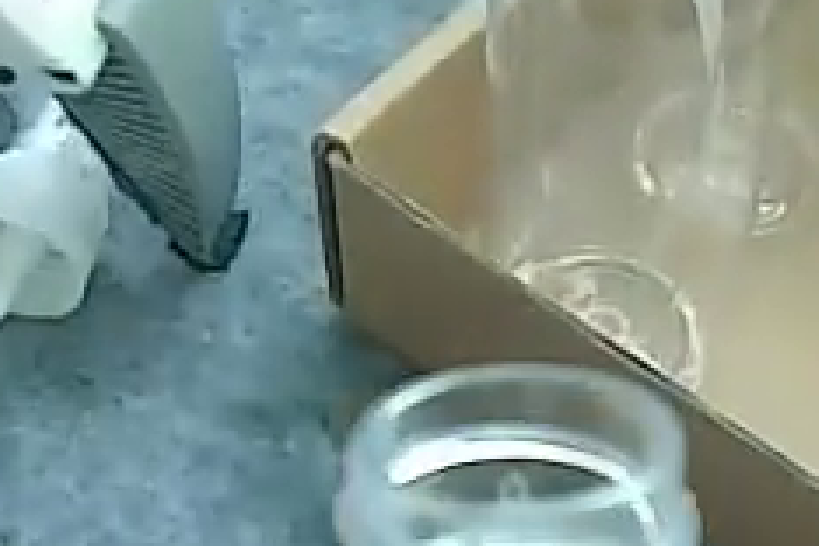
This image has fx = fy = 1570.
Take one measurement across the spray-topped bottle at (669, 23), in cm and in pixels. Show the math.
Real span ≈ 3.9 cm
Edges: (490, 32), (770, 19)
Span in pixels = √((770 − 490)² + (32 − 19)²) = 280 px
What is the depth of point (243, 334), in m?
0.27
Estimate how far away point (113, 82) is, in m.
0.22
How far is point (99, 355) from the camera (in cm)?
26.0
